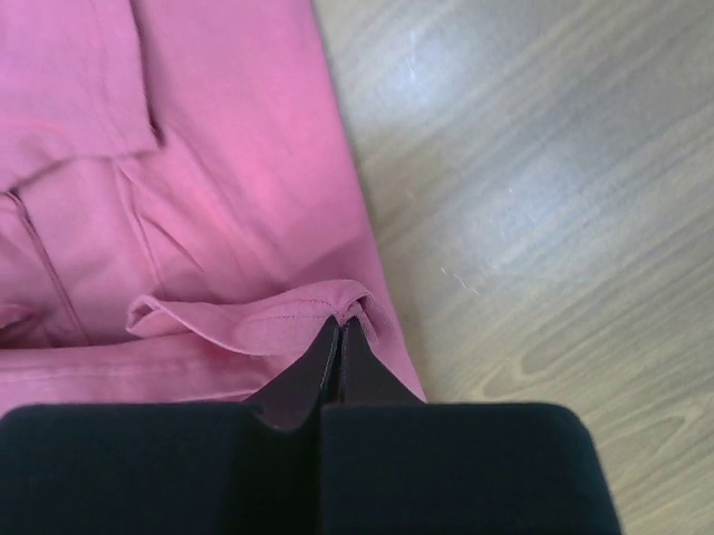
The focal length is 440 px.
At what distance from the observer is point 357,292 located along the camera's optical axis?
154 mm

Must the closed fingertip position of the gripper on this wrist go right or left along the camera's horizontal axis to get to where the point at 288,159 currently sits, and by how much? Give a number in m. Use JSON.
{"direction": "left", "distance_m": 0.027}

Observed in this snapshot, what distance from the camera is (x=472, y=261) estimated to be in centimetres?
21.1

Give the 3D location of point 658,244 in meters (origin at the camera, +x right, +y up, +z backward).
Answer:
(0.141, 0.012, -0.204)

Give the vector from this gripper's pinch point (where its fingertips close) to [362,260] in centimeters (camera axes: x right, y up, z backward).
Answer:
(0.7, 2.4, -6.3)

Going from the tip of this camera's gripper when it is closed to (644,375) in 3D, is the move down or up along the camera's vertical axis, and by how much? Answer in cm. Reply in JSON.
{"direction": "down", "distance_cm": 3.4}

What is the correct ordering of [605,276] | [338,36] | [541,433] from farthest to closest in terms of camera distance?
[605,276]
[338,36]
[541,433]

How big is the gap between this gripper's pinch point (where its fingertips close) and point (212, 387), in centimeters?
8.2

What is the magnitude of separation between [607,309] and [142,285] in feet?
0.76

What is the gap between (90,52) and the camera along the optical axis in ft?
0.63

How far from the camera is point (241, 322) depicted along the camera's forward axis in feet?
0.61

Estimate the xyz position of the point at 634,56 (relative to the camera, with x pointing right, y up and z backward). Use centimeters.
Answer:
(11.6, 9.0, -18.3)

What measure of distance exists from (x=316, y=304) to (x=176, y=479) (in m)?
0.13

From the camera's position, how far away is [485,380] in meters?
0.23

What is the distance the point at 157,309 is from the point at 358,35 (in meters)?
0.15

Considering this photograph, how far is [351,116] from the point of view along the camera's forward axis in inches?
7.70

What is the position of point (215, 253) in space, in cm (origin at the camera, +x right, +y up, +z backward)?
(-7.1, 0.8, -21.5)

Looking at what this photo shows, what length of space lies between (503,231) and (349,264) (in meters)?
0.07

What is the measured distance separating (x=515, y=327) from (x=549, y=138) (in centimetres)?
9.1

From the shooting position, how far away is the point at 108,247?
217 mm

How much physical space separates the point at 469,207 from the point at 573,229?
0.166ft

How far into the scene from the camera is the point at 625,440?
0.23 metres

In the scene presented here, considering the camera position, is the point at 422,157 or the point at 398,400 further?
the point at 422,157

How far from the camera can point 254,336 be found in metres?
0.17

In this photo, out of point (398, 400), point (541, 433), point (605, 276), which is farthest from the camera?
point (605, 276)

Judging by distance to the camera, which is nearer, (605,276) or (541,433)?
(541,433)

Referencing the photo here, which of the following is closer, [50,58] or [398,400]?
[398,400]
